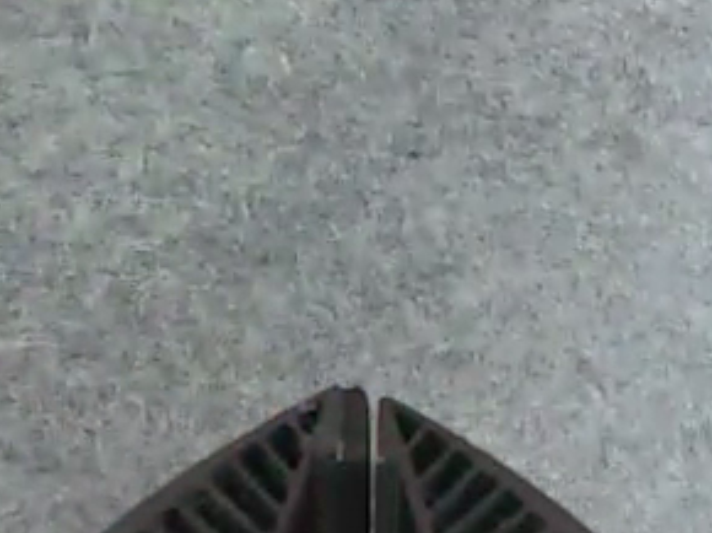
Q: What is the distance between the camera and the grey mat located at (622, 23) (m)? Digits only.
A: 0.357
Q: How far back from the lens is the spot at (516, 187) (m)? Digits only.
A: 0.341
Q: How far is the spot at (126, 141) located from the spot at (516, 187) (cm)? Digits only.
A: 11.7
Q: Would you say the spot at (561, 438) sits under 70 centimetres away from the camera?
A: Yes
